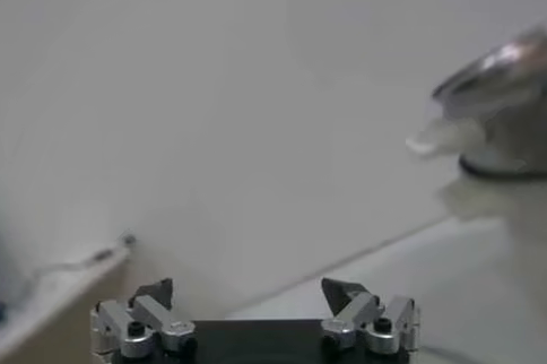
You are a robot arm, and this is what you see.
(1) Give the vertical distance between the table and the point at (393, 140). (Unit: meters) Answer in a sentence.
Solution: It's 0.156 m up.
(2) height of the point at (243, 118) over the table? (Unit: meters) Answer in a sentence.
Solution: It's 0.305 m up.
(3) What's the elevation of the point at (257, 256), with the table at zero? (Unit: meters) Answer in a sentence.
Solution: Its height is 0.076 m.
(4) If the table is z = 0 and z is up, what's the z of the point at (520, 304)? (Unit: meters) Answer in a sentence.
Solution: It's 0.000 m up.
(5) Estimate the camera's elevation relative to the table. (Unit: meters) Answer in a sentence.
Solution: It's 0.263 m up.
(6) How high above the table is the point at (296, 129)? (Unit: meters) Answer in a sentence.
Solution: Its height is 0.245 m.
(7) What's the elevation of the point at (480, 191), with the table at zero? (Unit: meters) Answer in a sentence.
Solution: It's 0.141 m up.
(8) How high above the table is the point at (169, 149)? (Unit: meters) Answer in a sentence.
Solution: It's 0.321 m up.
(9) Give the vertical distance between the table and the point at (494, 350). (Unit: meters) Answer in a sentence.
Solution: It's 0.000 m up.
